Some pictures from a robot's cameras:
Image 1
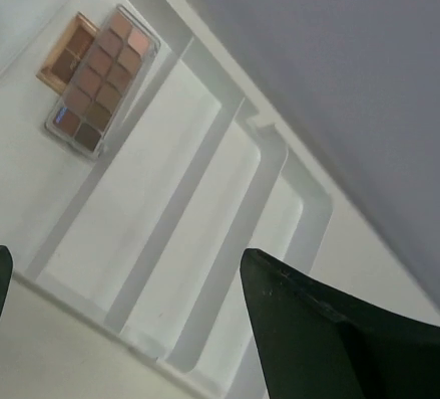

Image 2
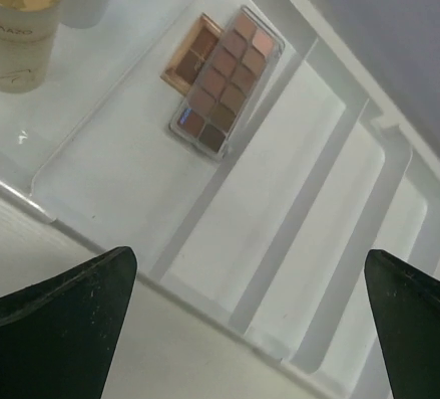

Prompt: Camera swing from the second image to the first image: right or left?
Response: right

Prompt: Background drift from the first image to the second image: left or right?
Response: right

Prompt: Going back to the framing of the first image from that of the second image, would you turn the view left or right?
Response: right

